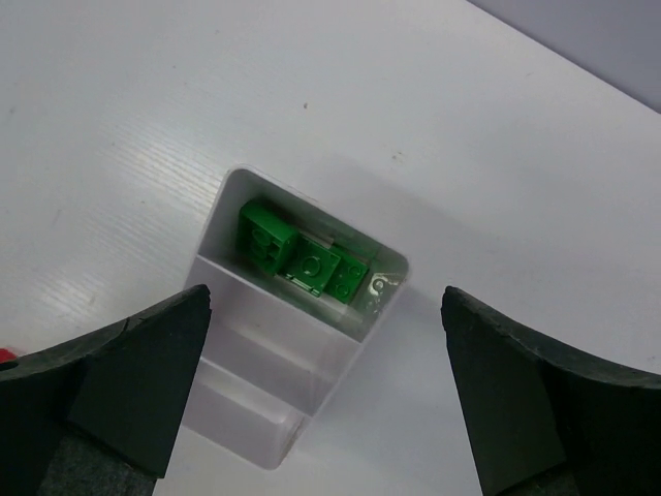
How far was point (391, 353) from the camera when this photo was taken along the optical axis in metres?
0.314

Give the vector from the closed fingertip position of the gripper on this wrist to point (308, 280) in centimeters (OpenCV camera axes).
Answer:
(-1.6, 0.5, 13.0)

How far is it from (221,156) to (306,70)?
96mm

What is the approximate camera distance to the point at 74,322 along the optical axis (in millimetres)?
303

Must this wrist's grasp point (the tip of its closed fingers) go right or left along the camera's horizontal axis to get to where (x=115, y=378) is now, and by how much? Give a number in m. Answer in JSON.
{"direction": "left", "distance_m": 0.044}

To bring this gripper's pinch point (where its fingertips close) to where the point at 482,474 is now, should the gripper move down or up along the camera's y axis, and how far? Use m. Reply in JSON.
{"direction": "down", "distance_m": 0.043}

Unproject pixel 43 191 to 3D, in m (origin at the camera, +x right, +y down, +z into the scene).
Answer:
(-0.225, -0.041, 0.306)

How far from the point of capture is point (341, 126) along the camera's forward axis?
12.63 inches

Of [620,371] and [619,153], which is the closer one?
[620,371]

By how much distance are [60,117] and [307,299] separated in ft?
0.778

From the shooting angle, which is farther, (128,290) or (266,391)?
(128,290)

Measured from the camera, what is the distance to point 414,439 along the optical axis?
31.2cm

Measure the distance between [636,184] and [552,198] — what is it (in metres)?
0.074

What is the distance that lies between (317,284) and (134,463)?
0.615ft

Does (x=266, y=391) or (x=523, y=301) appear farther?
(x=523, y=301)

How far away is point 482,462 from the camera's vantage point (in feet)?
0.351

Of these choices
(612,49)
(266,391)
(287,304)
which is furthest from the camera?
(612,49)

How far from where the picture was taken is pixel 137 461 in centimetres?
9.8

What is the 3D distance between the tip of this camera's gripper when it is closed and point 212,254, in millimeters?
95

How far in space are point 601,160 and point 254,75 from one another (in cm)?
29.0

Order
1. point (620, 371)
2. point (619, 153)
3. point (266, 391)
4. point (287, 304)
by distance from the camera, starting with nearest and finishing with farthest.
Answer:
point (620, 371) → point (287, 304) → point (266, 391) → point (619, 153)

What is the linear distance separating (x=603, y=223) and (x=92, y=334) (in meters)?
0.362

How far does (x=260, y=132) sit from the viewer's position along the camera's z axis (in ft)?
1.040

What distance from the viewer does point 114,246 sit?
12.08 inches

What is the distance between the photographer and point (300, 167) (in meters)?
0.317

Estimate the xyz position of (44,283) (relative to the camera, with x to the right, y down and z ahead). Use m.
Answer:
(-0.222, 0.028, 0.303)

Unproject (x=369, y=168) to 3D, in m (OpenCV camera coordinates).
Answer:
(0.024, -0.061, 0.320)
